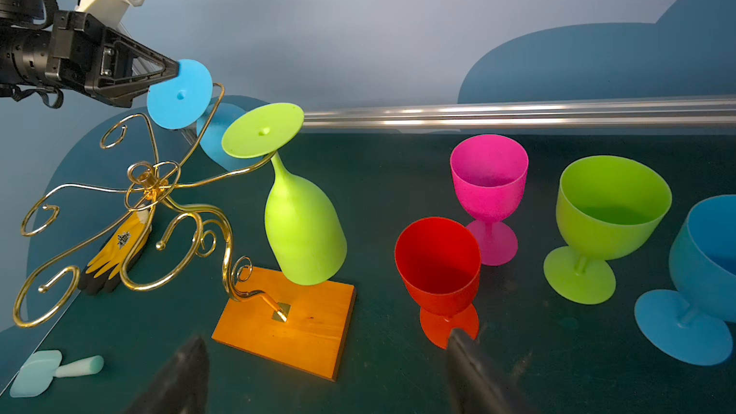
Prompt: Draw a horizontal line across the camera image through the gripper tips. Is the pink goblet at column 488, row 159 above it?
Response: yes

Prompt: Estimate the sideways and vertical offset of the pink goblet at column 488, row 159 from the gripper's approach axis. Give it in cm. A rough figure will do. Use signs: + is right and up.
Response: (23, -10)

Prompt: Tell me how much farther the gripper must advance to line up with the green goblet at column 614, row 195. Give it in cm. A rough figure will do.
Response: 23

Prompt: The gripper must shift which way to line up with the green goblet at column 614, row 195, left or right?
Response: right

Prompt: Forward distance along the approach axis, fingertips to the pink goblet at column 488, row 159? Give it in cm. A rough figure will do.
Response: 32

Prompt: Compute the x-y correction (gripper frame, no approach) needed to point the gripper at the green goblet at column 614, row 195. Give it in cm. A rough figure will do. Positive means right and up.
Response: (32, -10)

